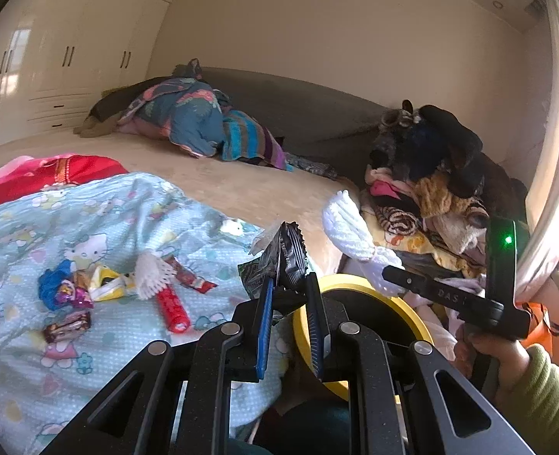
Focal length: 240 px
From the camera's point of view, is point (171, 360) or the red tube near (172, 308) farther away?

The red tube near (172, 308).

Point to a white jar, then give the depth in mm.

No white jar in this image.

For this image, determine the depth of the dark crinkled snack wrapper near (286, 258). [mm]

124 millimetres.

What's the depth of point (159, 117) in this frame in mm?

1069 millimetres.

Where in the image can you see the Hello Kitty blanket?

(93, 221)

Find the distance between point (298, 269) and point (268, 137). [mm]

1233 millimetres.

